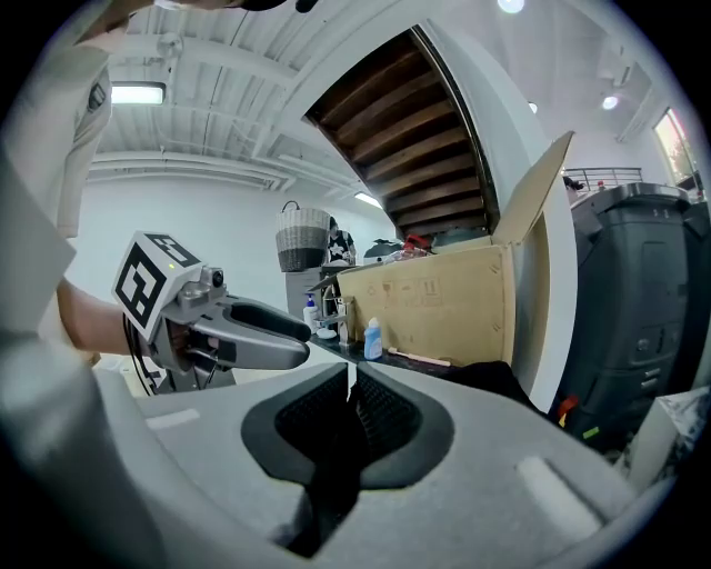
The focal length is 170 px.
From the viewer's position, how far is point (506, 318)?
0.264m

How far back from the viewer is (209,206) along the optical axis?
1.830 meters

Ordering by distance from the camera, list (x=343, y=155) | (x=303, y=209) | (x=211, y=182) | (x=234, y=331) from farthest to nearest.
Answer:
1. (x=211, y=182)
2. (x=343, y=155)
3. (x=303, y=209)
4. (x=234, y=331)

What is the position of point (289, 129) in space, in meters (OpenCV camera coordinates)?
(-0.636, -1.548, 1.318)

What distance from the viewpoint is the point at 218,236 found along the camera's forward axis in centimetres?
193.5

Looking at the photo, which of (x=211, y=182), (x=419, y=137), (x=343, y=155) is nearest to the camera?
(x=419, y=137)

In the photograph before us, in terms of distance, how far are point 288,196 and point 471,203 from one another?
266.3 cm

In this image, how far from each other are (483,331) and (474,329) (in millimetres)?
20

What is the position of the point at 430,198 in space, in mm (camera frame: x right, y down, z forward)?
(907, -959, 1736)

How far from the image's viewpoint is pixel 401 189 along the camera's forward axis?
1.805 m

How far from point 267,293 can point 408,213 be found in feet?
7.658

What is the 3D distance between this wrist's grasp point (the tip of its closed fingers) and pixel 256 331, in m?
0.074

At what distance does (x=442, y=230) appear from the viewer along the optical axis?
2.035 metres

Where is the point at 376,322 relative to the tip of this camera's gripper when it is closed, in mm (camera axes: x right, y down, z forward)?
(74, 62, 350)

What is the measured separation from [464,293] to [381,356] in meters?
0.285

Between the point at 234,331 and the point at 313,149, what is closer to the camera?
the point at 234,331

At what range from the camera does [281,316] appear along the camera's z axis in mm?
187

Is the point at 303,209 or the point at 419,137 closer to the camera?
the point at 303,209

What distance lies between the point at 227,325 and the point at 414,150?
76.80 inches

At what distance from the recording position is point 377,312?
504 mm

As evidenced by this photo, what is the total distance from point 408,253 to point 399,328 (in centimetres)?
46.9

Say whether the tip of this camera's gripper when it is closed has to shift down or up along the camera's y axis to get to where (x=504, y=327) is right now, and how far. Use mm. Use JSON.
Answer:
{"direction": "down", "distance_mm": 40}

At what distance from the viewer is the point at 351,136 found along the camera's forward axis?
1416 millimetres

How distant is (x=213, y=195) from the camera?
1853 mm

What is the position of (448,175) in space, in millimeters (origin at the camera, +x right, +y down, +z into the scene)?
(989, -1093, 1430)

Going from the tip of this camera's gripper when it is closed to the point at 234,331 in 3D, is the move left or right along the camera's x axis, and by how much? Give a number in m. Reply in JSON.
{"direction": "left", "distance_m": 0.085}

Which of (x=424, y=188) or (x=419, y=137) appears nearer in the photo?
(x=419, y=137)
